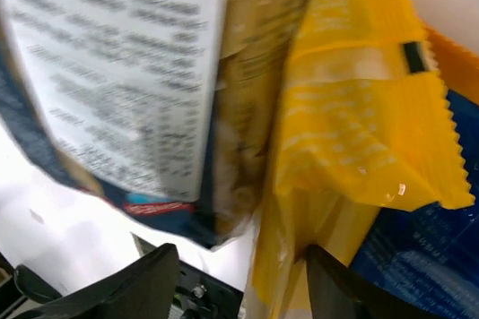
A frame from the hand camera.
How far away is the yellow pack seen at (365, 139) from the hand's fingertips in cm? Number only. 7.6
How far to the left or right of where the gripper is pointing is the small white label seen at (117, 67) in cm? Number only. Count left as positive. 2.9
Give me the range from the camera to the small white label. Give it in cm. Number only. 8.9
